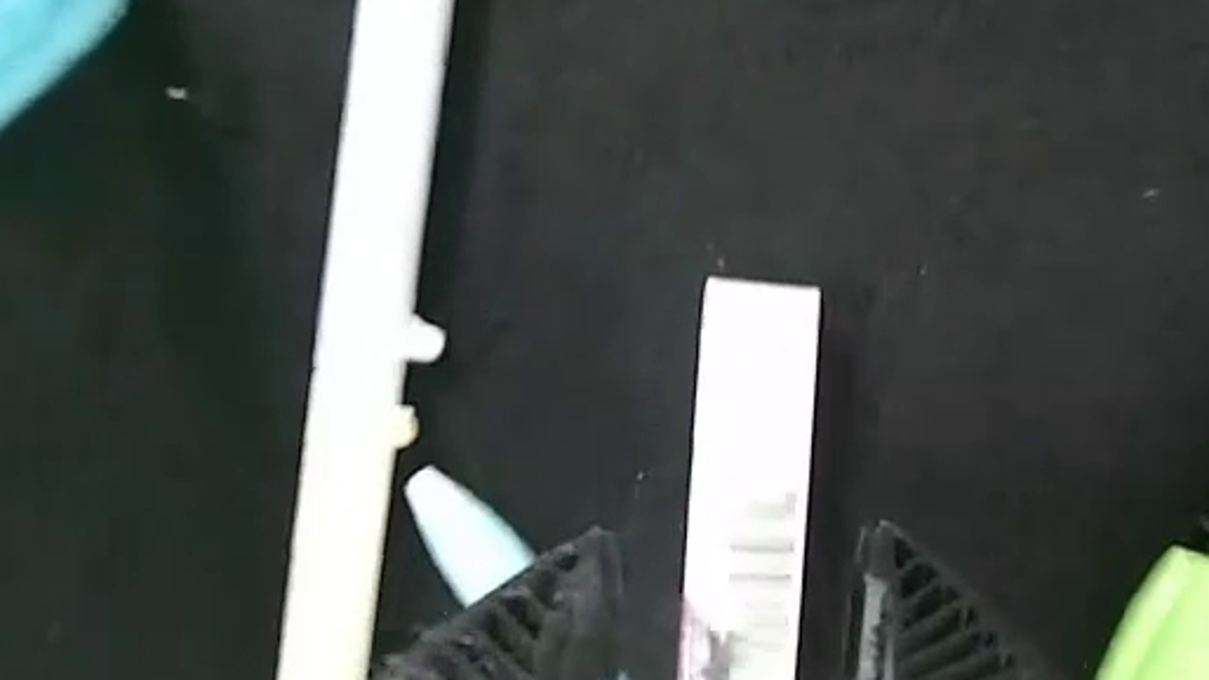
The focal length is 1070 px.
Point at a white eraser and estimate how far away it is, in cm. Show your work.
Location: (751, 469)
Opposite edges: (688, 499), (810, 508)
Size in the image = sqrt((810 - 688)^2 + (508 - 499)^2) = 122 px
True size ≈ 1.8 cm
Distance from the camera = focal length * true size / size in the image = 1070 * 1.8 / 122 = 15.8 cm
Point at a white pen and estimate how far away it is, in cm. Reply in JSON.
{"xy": [370, 328], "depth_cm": 15.8}
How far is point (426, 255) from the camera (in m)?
0.17
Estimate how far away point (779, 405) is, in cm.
15.5
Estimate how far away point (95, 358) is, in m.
0.17
